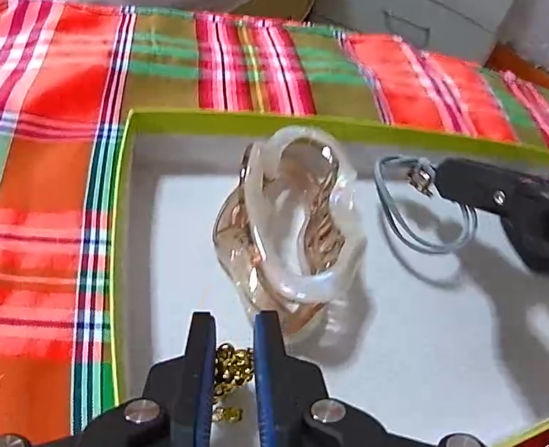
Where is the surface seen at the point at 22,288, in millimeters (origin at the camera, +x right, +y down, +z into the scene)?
(-93, 25, 144)

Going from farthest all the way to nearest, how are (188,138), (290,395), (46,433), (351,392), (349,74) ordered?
(349,74)
(188,138)
(351,392)
(46,433)
(290,395)

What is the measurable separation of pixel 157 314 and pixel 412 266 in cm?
11.7

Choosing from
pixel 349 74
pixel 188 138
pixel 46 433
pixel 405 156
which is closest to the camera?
pixel 46 433

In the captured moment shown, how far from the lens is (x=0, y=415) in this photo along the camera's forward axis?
0.114 metres

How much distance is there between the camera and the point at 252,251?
0.471 ft

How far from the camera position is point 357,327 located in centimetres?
17.2

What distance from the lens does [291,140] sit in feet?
0.605

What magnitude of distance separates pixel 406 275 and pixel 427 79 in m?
0.176

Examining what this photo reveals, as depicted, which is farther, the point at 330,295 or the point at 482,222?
the point at 482,222

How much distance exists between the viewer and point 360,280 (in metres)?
0.186

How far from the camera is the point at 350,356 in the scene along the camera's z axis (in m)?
0.163

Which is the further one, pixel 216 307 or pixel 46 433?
pixel 216 307

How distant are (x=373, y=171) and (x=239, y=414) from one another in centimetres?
13.8

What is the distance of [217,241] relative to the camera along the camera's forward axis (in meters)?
0.171

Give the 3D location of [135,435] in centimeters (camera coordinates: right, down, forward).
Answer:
(-2.5, 3.9, 7.1)

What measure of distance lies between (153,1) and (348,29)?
1.867 ft

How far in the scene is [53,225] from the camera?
0.163m

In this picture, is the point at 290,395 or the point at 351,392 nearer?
the point at 290,395

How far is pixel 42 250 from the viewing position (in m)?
0.155

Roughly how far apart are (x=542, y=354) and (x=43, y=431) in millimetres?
223

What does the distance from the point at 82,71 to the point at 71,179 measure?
7.5 cm

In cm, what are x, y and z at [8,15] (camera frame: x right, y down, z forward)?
(-17.3, -13.8, 22.9)
